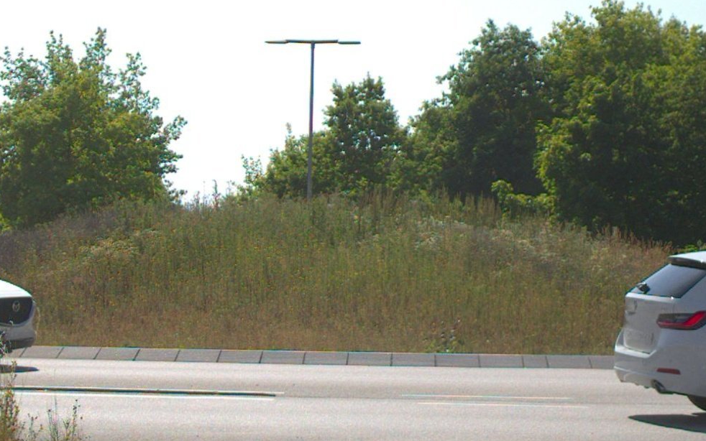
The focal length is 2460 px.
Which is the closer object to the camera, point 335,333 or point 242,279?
point 335,333

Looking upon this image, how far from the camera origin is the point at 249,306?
3610cm

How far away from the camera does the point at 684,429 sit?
62.7 ft

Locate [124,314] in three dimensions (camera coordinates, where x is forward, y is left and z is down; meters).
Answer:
(37.33, 3.48, 1.42)

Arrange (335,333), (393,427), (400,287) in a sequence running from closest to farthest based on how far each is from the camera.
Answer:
(393,427) < (335,333) < (400,287)

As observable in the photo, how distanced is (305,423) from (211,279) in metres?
19.7

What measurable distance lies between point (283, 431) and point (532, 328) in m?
17.2

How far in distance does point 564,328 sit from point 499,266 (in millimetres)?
2656

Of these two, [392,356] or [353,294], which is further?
[353,294]

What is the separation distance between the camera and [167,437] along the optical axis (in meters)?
17.0

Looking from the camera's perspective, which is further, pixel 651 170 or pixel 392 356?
pixel 651 170

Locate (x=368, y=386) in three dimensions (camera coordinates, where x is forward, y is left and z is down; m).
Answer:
(23.52, -0.15, 1.58)

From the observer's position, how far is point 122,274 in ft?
129

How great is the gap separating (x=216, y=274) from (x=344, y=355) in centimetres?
955

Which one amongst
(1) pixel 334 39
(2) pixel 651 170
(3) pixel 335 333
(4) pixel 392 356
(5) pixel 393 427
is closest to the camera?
(5) pixel 393 427

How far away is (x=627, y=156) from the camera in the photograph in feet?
262

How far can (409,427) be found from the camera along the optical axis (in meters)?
18.5

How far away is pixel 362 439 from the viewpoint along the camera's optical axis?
17140mm

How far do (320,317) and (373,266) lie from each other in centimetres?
222

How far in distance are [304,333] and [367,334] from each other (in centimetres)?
90

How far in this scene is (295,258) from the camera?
38349 mm

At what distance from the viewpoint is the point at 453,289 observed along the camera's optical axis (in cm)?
3631

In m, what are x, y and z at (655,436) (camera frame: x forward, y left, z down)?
(18.20, -2.23, 1.58)
